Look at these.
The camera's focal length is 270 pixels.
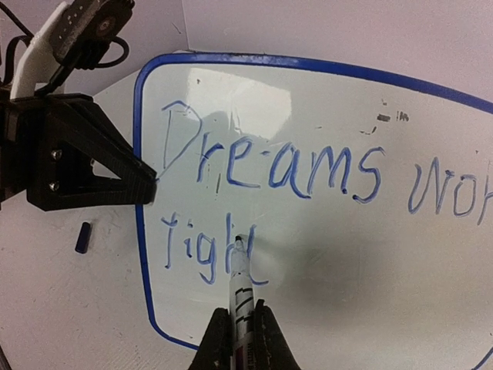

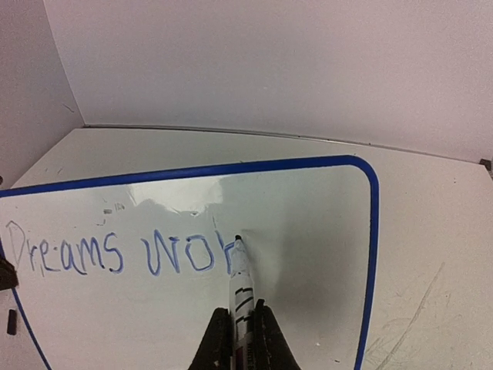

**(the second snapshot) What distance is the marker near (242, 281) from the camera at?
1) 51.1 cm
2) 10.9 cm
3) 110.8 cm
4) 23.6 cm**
2) 10.9 cm

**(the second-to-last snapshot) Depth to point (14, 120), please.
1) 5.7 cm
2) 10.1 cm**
2) 10.1 cm

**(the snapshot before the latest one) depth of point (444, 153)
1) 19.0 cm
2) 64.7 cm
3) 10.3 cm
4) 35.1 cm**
3) 10.3 cm

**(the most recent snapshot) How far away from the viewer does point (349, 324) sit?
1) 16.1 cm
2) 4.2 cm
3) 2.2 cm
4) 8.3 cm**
1) 16.1 cm

